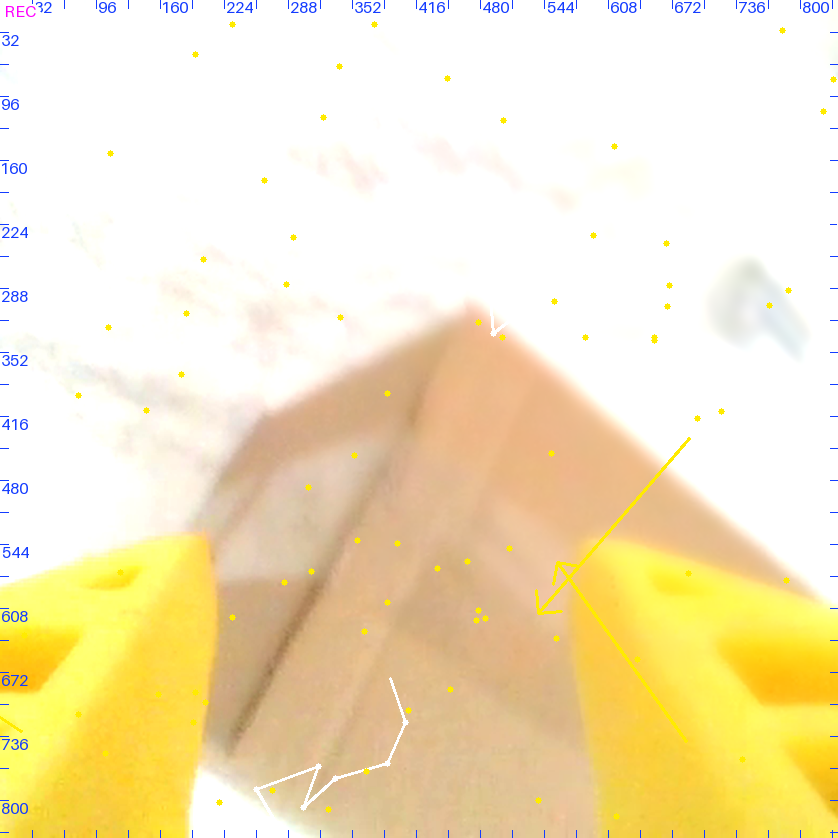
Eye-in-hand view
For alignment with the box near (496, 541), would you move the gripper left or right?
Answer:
right
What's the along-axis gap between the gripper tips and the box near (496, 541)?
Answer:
about 0.092 m
